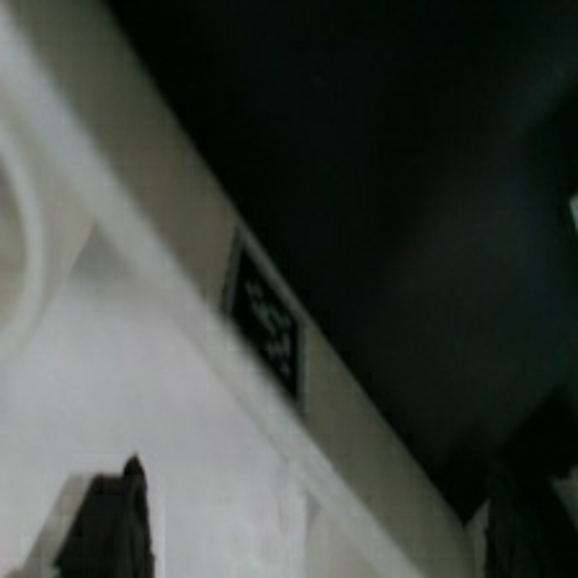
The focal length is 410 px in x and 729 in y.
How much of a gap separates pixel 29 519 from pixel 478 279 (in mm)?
150

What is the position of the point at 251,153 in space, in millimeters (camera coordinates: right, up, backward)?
(-11, 19, -105)

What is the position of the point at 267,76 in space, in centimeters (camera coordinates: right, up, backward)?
(-0.6, 2.9, -10.0)

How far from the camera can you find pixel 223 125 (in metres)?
0.103

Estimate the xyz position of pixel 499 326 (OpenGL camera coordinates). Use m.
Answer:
(0.059, -0.007, -0.118)

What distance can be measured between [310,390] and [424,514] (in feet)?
0.146

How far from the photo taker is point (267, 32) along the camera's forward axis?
0.098 meters

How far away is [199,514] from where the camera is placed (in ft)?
0.450

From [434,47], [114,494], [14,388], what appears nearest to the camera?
[114,494]

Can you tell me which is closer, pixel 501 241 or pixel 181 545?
pixel 501 241

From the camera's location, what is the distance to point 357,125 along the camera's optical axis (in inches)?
4.05

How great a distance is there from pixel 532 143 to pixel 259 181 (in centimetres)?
7.0

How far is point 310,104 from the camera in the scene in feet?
0.334

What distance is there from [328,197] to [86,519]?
69 mm

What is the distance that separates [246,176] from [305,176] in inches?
0.61

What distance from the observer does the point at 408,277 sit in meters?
0.114

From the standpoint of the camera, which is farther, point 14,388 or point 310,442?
point 14,388

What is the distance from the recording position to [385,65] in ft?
0.325

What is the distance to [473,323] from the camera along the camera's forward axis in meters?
0.118

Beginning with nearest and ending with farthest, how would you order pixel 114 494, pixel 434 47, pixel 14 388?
1. pixel 114 494
2. pixel 434 47
3. pixel 14 388

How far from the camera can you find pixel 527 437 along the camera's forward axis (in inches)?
5.05

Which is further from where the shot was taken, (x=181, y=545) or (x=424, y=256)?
(x=181, y=545)
